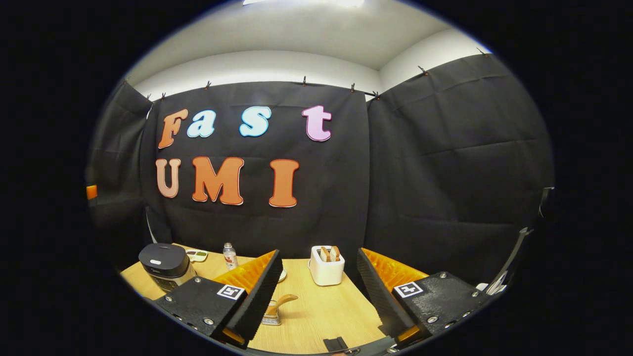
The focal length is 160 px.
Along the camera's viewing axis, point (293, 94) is 37.0 inches out.
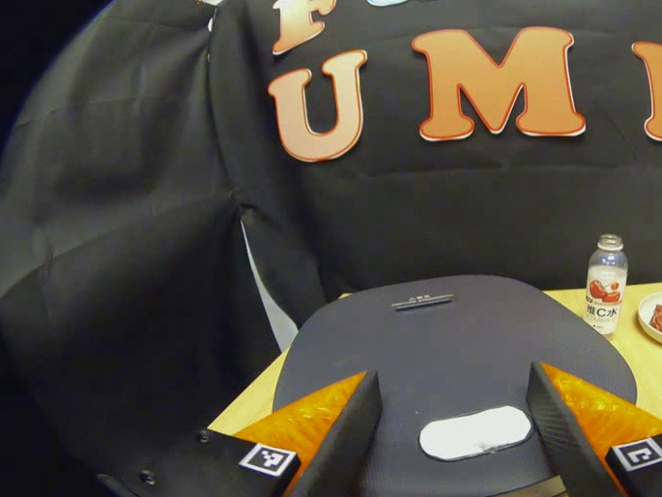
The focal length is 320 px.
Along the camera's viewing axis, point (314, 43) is 26.5 inches out.
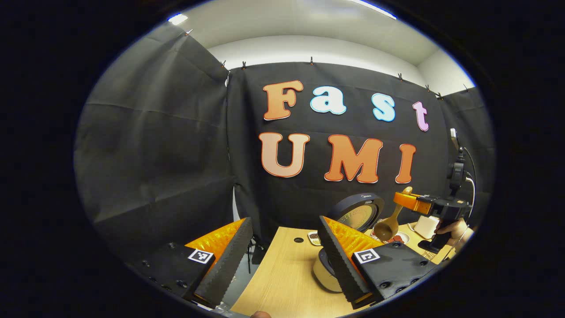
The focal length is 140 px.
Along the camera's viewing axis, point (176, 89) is 17.0 inches out.
